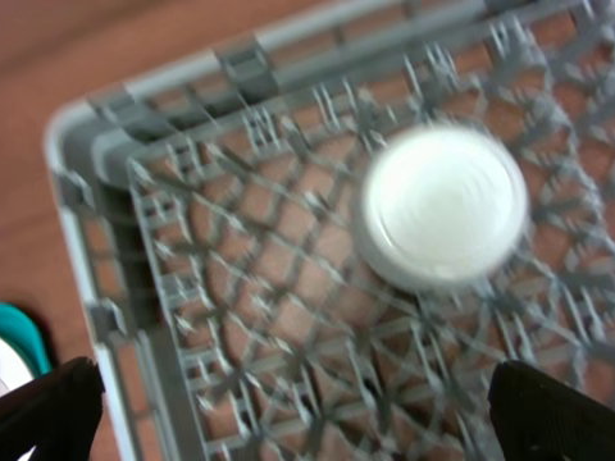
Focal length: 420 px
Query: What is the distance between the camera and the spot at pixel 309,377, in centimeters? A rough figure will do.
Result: 34 centimeters
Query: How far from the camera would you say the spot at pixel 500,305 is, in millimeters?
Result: 323 millimeters
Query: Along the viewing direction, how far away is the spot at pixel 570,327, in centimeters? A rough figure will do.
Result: 32 centimeters
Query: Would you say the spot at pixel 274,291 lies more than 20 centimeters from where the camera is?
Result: yes
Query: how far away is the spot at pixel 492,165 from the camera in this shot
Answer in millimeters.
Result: 256 millimeters
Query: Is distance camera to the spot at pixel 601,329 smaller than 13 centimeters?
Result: no
